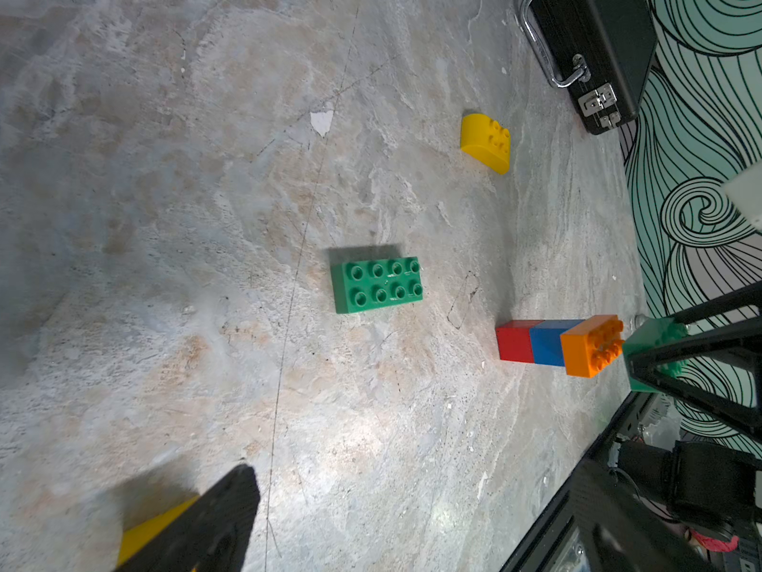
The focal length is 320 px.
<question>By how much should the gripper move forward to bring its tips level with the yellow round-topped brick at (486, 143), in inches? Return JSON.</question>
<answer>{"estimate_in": 10.7}</answer>
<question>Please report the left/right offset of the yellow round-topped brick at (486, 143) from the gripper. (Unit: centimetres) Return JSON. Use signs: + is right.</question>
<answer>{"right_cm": 6.9}</answer>
